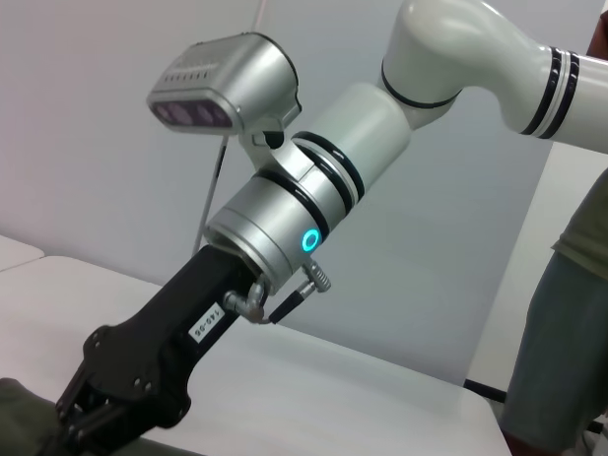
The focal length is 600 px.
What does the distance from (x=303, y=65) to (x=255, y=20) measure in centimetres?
7.8

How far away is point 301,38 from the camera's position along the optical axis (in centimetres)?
73.2

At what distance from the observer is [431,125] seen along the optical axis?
737mm

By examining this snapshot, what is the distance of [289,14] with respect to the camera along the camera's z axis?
28.67 inches

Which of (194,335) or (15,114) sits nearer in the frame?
(194,335)

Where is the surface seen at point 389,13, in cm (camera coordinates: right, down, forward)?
(10.2, -25.6, 72.0)

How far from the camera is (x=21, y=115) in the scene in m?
0.777

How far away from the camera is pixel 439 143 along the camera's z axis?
74.1 cm

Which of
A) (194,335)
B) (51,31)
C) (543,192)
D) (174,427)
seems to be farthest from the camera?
(543,192)

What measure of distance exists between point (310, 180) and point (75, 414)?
0.622 ft

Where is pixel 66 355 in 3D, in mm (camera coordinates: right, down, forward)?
(-210, 113, 534)

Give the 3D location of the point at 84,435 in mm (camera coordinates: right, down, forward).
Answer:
(-116, 110, 318)

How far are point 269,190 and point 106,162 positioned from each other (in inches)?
18.52

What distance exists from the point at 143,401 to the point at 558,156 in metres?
2.117

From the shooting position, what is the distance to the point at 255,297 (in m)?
0.360

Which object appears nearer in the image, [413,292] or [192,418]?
[192,418]

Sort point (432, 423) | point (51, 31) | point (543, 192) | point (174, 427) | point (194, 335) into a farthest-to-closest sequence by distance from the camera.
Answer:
1. point (543, 192)
2. point (51, 31)
3. point (432, 423)
4. point (174, 427)
5. point (194, 335)

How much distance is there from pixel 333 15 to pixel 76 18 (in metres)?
0.318

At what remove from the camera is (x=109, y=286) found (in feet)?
2.399

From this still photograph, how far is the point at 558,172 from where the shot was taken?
2168mm

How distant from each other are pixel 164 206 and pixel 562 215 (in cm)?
179.9

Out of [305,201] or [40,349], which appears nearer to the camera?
[305,201]

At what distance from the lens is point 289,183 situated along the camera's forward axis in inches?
14.63
